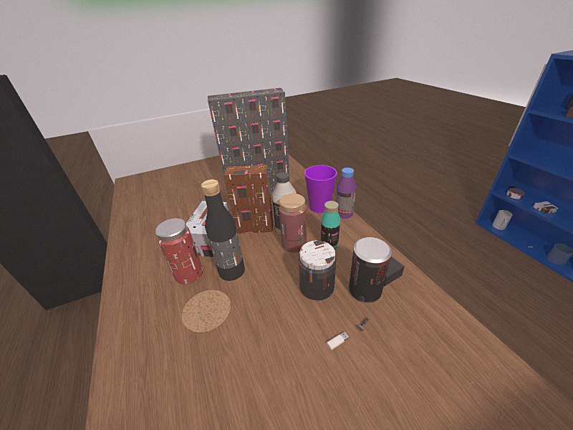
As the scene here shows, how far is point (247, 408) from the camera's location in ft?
1.359

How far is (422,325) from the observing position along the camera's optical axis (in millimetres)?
505

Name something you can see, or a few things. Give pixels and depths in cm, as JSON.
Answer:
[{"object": "coaster", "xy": [206, 311], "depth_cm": 54.9}, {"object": "jar", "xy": [316, 270], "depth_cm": 50.6}, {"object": "box", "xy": [251, 130], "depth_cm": 76.7}]

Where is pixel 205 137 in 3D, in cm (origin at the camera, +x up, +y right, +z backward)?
(30.5, -32.2, -109.5)

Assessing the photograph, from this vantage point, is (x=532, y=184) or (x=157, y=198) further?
(x=532, y=184)

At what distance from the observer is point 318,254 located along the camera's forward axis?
51.6 centimetres

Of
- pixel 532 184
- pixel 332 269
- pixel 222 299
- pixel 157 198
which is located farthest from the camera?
pixel 532 184

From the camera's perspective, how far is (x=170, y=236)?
52.6cm

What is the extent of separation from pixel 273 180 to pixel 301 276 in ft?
1.352

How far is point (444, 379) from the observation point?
0.432 metres

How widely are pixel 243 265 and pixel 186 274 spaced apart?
0.396 feet

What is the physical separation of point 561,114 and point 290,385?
1.883 metres

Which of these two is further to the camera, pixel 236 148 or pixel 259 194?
pixel 236 148

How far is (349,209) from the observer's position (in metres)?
0.751

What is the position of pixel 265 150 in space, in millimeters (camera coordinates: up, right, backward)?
(190, -62, -810)

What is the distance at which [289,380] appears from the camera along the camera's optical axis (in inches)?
17.44

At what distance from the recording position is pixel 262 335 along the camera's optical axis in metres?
0.507

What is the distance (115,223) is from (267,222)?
18.06 inches
